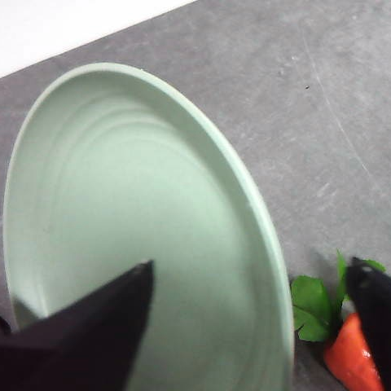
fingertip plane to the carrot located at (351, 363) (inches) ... 2.1
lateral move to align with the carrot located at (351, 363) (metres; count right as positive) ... 0.058
